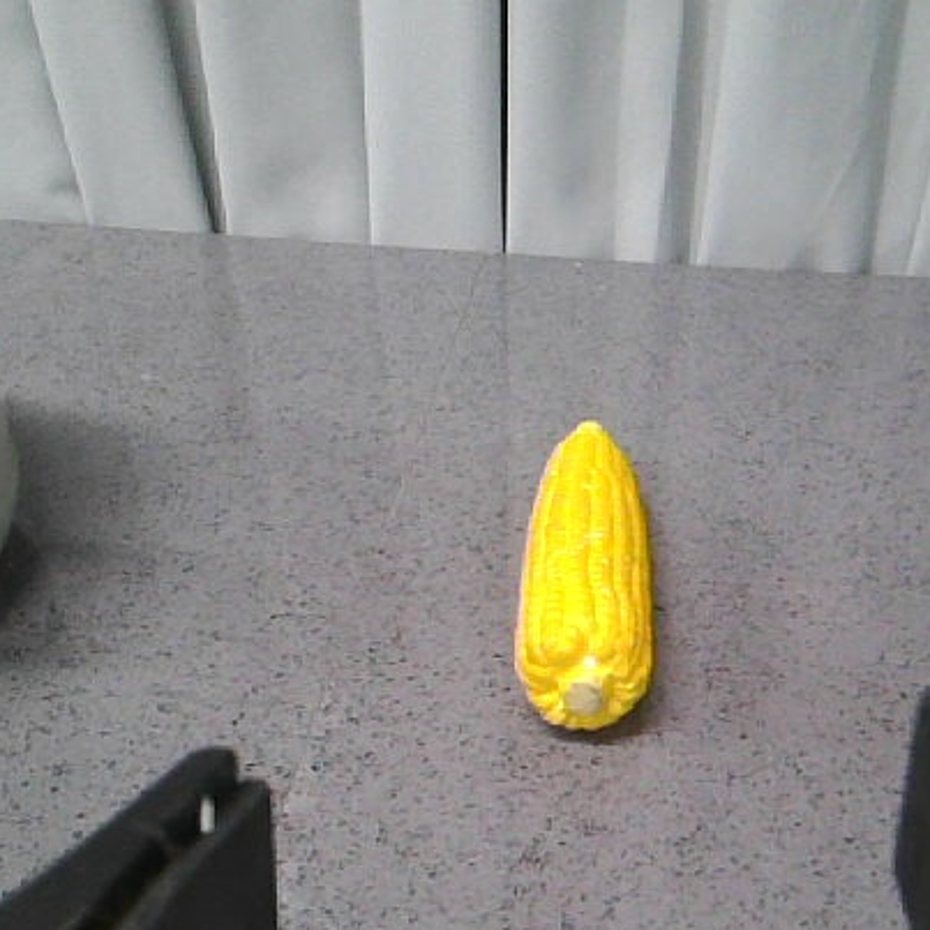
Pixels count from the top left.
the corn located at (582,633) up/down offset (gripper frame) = down by 10 centimetres
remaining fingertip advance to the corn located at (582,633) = 25 centimetres
